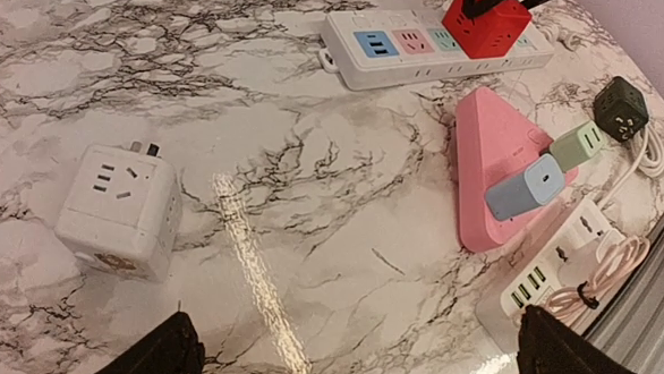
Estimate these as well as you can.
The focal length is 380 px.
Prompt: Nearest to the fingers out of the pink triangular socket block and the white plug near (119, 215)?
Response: the white plug

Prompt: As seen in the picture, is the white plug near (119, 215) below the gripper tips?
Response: no

